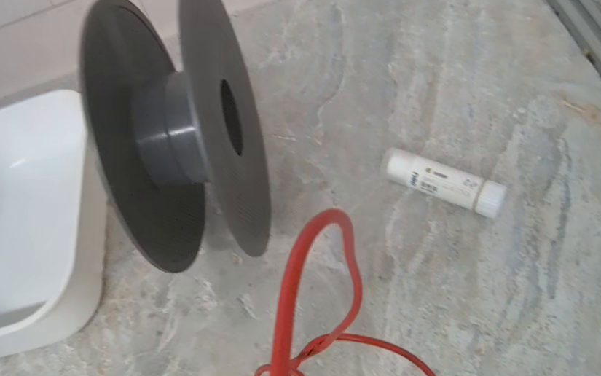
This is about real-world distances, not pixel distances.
| est. distance the point at <599, 248> to the point at <331, 43> | 0.309 meters |
| est. distance the point at <554, 353> to the point at <12, 165> | 0.550 meters |
| the point at <20, 312> farther than the point at <554, 353> by | 0.103 meters |
| 3D dist the point at <12, 375> to the point at <14, 62> | 0.388 meters |
| the point at <331, 43> range from camera | 0.535 meters |
